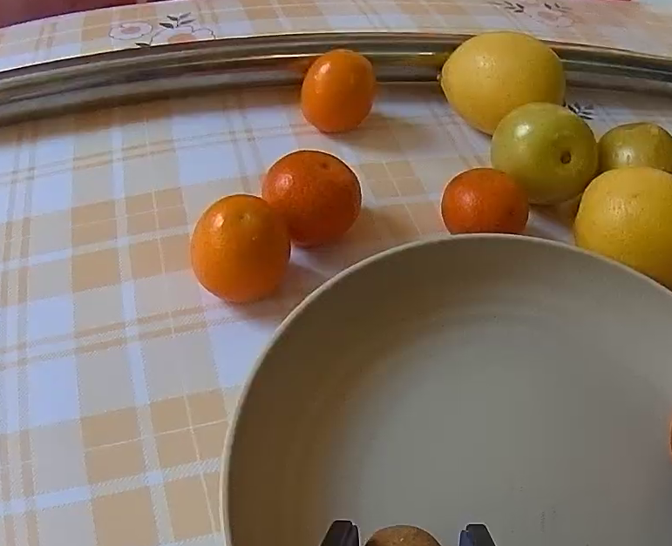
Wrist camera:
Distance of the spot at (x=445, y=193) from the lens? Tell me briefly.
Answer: It's 25.2 cm away.
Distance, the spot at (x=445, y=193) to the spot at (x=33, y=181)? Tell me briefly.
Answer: Best guess: 17.5 cm.
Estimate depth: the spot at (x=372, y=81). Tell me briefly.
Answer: I'd say 28.5 cm.
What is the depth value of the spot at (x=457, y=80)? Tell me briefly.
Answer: Around 29.9 cm.
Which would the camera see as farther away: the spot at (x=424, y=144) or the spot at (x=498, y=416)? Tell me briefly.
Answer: The farther one is the spot at (x=424, y=144).
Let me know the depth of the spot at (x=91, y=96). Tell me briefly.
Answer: Close to 28.9 cm.
